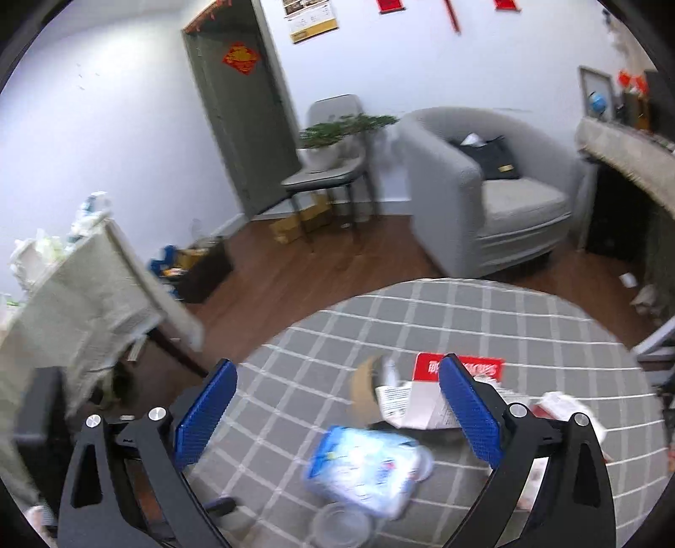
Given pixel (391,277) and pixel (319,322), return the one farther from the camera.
pixel (391,277)
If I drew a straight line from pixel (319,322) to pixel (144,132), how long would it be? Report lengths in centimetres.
204.3cm
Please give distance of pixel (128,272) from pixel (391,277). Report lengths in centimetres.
100.9cm
